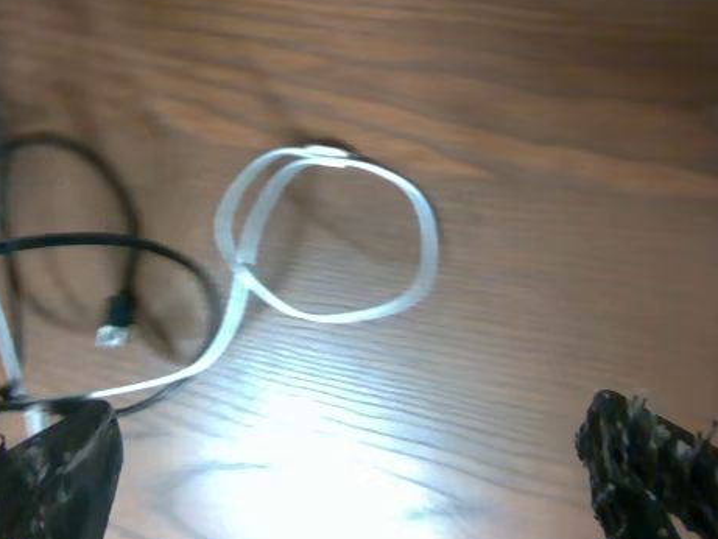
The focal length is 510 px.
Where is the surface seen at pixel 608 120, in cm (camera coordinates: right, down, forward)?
(12.9, -7.7, 26.4)

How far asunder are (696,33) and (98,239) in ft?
1.148

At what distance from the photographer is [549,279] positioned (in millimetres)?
273

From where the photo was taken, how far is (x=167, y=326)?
306 millimetres

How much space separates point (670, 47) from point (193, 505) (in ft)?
1.218

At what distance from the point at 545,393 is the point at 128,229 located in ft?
0.857

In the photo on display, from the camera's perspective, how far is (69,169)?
30.9cm

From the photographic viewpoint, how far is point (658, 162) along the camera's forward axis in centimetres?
26.2

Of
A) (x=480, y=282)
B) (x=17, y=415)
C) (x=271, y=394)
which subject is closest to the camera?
(x=480, y=282)

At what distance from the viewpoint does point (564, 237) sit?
0.889 feet

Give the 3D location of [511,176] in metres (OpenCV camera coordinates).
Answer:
(0.081, -0.049, 0.273)

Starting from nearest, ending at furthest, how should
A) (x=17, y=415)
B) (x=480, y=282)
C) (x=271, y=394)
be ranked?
(x=480, y=282) → (x=271, y=394) → (x=17, y=415)

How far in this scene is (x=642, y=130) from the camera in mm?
262

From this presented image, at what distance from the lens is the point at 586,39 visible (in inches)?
10.38

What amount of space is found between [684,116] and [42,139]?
0.369 metres

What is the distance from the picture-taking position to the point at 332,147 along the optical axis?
0.285 meters

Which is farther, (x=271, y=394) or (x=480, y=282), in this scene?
(x=271, y=394)

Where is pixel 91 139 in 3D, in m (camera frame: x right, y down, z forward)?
(-0.167, -0.081, 0.306)

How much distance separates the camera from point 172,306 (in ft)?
1.000

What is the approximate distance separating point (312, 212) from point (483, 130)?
0.104 m

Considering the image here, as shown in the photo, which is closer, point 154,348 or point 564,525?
point 564,525

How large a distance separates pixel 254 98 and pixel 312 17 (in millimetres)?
55

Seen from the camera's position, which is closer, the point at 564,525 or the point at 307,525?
the point at 564,525
